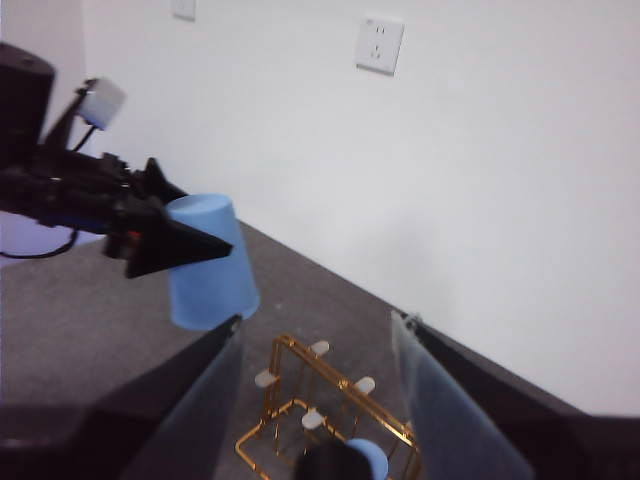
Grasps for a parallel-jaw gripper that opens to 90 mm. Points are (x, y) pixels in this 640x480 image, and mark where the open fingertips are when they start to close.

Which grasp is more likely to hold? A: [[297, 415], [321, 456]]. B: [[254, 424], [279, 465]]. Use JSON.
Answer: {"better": "A", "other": "misses"}

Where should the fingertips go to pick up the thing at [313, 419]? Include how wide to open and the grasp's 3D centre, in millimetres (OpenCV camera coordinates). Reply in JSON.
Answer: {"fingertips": [[291, 431], [328, 441]], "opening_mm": 45, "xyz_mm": [-21, 233, 533]}

